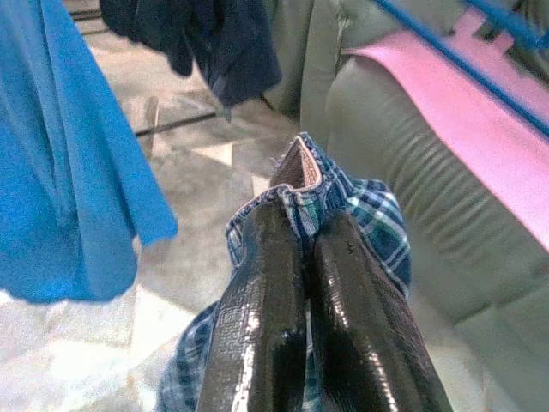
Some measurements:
**What's the camera's distance to the surface at (281, 228)? Answer in m. Reply in plain English.**
Its depth is about 0.077 m.

**Estimate depth: the surface at (260, 269). Answer in m. Reply in plain English.**
I'd estimate 0.066 m.

**From the camera, how far is the surface at (481, 33)? Answer in m. Reply in plain English.**
I'd say 0.861 m.

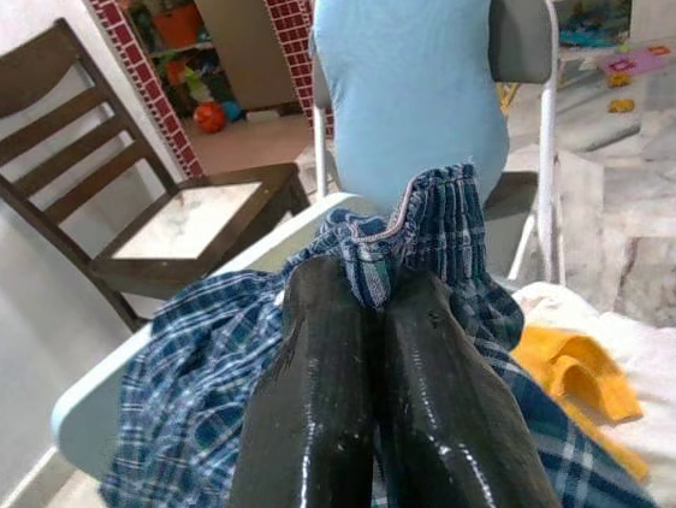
**What's the camera's distance to the surface at (122, 503)? Answer in m. Reply in plain English.**
Its depth is about 0.314 m.

**Estimate depth: the surface at (169, 185). Answer in m. Reply in plain English.**
I'd estimate 1.247 m.

**From the camera, how far is the surface at (611, 344)? Answer in m. Reply in plain English.**
I'd say 0.339 m.

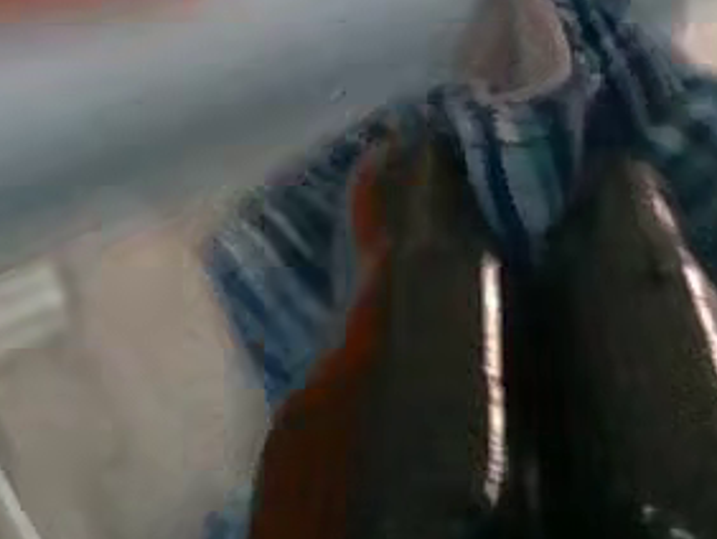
**What's the camera's distance to the surface at (481, 245)? Answer in m. Reply in plain English.**
Its depth is about 0.073 m.

**Estimate depth: the surface at (102, 176). Answer in m. Reply in plain English.**
I'd estimate 0.289 m.

**From the camera, how far is the surface at (87, 41)? Answer in m. Reply in plain English.**
I'd say 0.310 m.

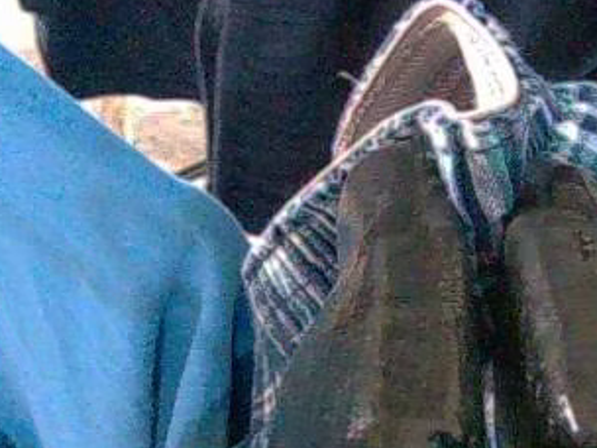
**What's the camera's distance to the surface at (112, 313)? Answer in m. Reply in plain English.**
Its depth is about 0.187 m.

**Estimate depth: the surface at (299, 207). Answer in m. Reply in plain English.**
I'd estimate 0.129 m.

**From the camera, how far is the surface at (387, 85)? Answer in m. Reply in plain English.**
I'd say 0.128 m.

